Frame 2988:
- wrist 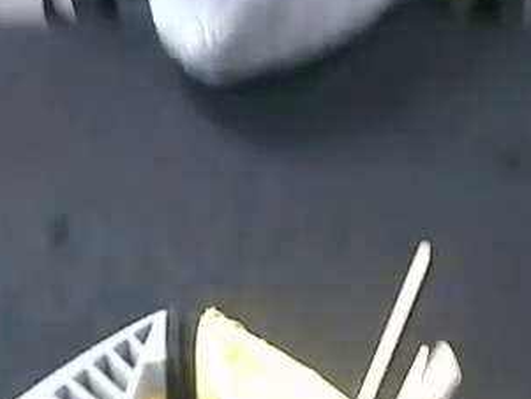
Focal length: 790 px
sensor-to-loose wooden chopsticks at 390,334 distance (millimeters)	373
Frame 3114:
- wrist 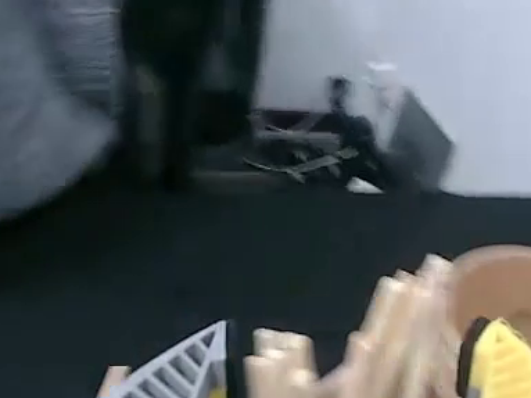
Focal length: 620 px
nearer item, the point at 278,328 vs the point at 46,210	point at 278,328
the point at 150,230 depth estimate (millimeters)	506
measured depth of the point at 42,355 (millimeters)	393
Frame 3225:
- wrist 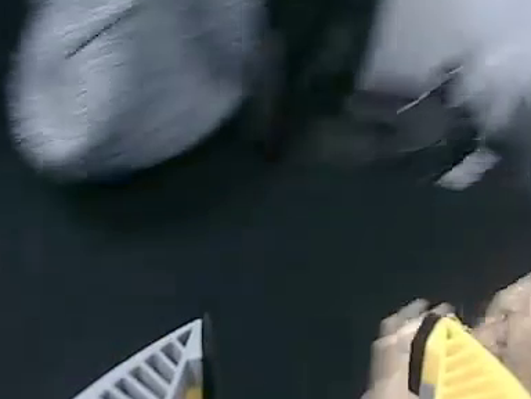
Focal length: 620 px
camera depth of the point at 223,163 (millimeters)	540
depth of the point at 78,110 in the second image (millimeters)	505
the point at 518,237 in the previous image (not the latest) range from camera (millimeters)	575
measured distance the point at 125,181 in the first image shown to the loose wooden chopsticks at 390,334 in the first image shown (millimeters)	171
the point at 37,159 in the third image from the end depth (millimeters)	462
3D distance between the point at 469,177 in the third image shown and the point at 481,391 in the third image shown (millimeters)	494
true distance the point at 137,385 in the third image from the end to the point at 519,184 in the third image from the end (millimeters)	356
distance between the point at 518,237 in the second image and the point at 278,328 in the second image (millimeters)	267
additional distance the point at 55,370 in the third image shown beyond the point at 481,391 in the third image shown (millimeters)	271
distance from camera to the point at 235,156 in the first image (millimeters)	451
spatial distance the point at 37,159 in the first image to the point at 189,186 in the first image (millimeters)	96
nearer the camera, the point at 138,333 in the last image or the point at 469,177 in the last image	point at 138,333 in the last image
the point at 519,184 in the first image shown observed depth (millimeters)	428
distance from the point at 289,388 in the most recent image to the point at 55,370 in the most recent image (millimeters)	144
